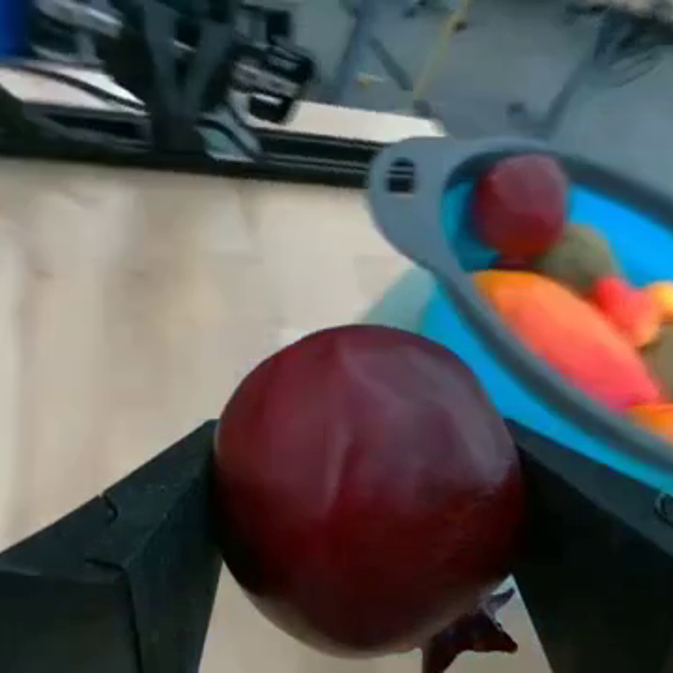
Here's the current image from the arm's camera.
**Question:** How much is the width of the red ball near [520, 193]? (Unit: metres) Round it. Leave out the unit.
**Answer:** 0.04

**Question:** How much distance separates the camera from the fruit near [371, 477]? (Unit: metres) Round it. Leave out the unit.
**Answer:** 0.08

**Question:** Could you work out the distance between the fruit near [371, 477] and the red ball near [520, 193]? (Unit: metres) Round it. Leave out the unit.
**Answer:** 0.23

